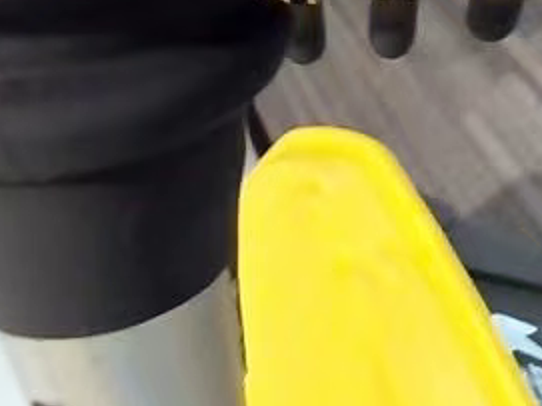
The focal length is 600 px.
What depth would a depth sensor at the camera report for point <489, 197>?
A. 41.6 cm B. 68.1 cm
B
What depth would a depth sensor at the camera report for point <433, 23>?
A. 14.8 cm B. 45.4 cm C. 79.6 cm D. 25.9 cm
C
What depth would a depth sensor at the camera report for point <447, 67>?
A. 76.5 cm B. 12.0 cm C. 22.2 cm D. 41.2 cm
A
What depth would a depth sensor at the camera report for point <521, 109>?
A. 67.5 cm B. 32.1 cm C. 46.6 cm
A
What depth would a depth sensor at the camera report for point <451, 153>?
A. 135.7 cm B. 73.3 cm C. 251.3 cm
B
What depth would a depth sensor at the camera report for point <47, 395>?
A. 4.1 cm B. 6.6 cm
B
